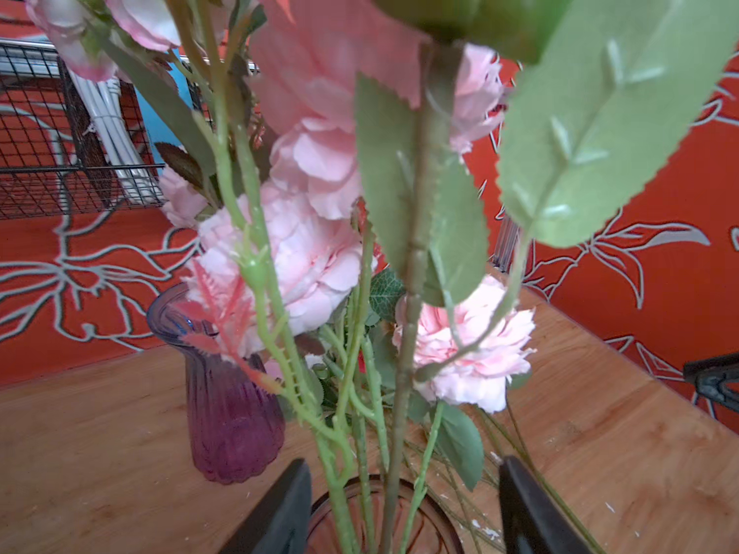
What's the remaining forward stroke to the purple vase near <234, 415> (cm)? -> 19.9 cm
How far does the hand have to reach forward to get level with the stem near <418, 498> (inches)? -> 2.2 in
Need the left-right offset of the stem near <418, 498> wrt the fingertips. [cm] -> 1.1 cm right
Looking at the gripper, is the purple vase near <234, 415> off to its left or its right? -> left
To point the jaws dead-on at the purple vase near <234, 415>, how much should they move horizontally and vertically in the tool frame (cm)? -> 17.6 cm left; 18.8 cm down
